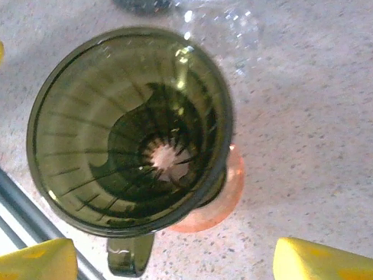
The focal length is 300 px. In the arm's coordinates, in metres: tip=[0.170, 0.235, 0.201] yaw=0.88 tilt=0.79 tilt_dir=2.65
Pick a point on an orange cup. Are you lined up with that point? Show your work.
Orange cup: at (226, 207)
Spot straight below the gripper: (216, 244)
Gap right in the image ≈ 0.012 m
Gap up in the image ≈ 0.031 m
Image right, in the arm's axes = (cos(yaw), sin(yaw)) = (cos(0.88), sin(0.88)) = (0.637, 0.771)
Image up, in the arm's axes = (-sin(yaw), cos(yaw)) = (-0.771, 0.637)
Move = gap right * image right + gap up * image up = 0.012 * (0.637, 0.771) + 0.031 * (-0.771, 0.637) = (-0.016, 0.029) m
Target = tip + move = (0.170, 0.235) + (-0.016, 0.029) = (0.154, 0.264) m
Distance to move = sqrt((-0.016)^2 + 0.029^2) = 0.033 m
Lined up (within 0.02 m)? 0.033 >= 0.02, so no
